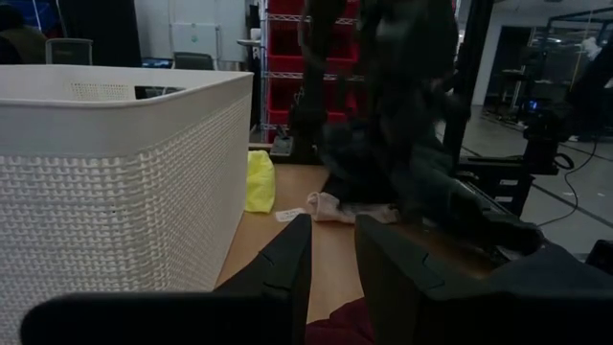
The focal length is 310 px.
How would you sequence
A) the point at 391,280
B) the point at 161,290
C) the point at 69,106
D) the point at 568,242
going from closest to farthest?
the point at 391,280
the point at 69,106
the point at 161,290
the point at 568,242

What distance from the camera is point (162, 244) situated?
19.5 cm

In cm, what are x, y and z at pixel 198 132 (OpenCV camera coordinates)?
(-8.2, -3.2, 23.2)

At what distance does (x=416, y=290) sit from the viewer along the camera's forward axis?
6.2 cm

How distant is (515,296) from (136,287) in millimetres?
213

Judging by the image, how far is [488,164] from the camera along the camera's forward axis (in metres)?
0.809

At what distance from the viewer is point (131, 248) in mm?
184

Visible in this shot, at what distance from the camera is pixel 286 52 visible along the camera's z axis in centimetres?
214.9

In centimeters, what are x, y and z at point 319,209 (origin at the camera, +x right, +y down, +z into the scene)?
(1.8, 5.7, 51.8)

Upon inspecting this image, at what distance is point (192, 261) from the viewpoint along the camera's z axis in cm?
25.9

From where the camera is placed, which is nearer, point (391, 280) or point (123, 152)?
point (391, 280)

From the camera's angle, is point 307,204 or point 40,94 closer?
point 40,94

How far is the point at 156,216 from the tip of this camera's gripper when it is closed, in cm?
12.6

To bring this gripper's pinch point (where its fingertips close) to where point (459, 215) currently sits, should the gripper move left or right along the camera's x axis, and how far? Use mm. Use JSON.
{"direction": "right", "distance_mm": 189}

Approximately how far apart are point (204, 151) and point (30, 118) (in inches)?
4.61

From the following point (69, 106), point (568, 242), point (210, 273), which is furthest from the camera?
point (568, 242)

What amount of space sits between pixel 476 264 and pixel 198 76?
46.3cm

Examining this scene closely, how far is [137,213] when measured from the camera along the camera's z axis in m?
0.177

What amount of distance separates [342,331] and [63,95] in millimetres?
501

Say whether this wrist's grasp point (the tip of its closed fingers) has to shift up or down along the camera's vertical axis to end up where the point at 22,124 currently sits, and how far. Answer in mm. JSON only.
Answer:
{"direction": "up", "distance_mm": 44}

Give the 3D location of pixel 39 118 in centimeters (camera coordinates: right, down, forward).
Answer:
(-13.1, -2.8, 14.9)

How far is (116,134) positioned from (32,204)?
68 millimetres

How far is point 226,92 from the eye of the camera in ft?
0.922

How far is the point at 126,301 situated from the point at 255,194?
1.707ft

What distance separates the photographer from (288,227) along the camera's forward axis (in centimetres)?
9.4

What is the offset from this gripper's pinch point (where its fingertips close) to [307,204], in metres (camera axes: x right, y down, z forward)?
(-0.012, 0.035, 0.462)
